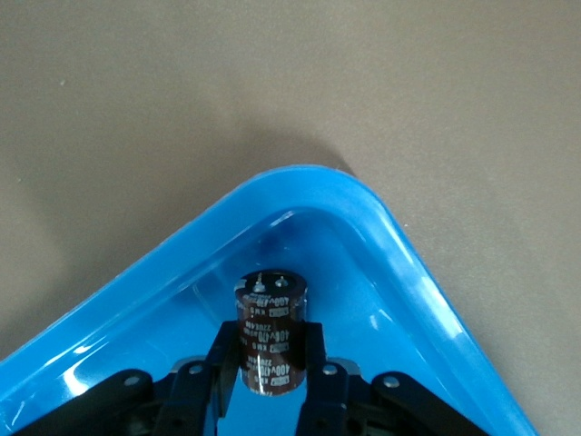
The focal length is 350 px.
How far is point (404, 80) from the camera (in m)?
0.14
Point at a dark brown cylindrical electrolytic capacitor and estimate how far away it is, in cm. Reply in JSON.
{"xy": [270, 297], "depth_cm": 13.3}
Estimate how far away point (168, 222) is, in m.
0.16
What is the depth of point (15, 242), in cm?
16.7
